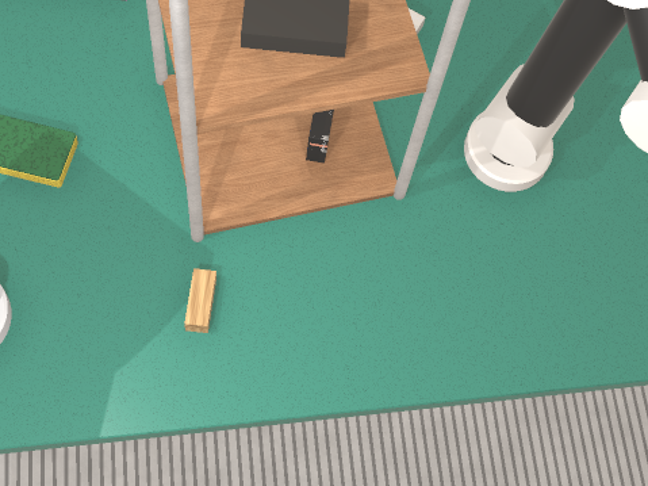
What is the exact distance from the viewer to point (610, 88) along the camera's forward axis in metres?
1.682

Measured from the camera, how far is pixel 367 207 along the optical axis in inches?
62.13

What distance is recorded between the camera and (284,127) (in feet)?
5.259

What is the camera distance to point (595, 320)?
5.049ft

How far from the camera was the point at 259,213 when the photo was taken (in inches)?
61.05

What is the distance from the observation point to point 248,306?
1.512m

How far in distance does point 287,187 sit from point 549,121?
37.9 cm

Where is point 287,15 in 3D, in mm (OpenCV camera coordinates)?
(-43, -264, 1284)

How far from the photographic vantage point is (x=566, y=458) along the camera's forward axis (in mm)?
2247

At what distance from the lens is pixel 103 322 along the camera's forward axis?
4.888 ft

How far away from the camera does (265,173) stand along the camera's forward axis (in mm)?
1574

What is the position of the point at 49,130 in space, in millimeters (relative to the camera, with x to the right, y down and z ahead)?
(-378, -155, 1555)

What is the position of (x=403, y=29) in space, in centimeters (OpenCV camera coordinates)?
(9.6, -25.8, 132.6)

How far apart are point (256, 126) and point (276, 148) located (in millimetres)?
45
